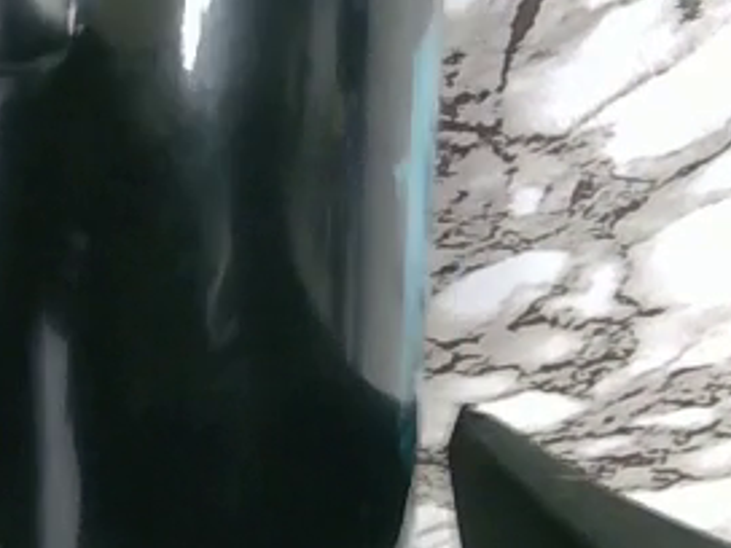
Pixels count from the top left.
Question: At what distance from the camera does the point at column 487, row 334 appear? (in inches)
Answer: Depth: 6.8 inches.

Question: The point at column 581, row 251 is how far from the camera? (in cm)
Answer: Roughly 16.9 centimeters from the viewpoint.

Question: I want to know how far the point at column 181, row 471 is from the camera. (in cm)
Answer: It's roughly 11.0 centimeters from the lens.

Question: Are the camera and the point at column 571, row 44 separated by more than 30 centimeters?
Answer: no

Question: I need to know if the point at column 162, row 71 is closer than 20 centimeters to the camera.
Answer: yes

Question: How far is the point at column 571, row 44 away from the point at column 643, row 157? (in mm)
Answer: Looks like 21 millimeters.

